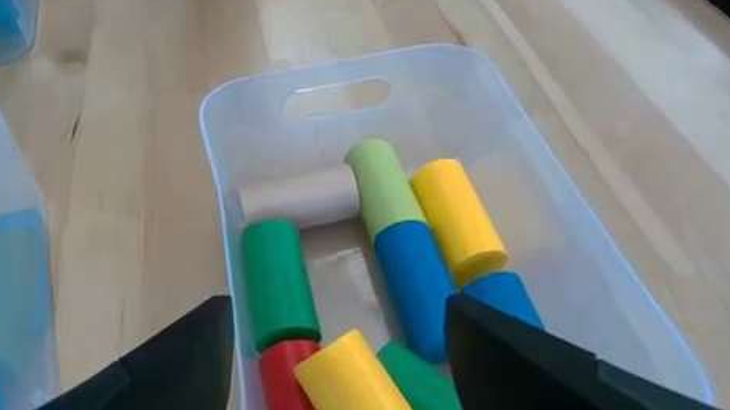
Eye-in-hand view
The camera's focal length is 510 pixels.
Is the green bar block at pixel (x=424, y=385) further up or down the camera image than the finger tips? down
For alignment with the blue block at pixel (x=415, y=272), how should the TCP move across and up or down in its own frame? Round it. right: 0.05 metres and down: 0.04 metres
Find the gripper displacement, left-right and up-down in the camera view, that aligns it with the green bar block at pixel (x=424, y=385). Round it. right: 0.04 metres and down: 0.07 metres
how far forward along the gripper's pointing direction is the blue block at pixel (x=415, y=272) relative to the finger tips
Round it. 0.12 metres
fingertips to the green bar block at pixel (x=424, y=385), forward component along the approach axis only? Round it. 0.07 metres
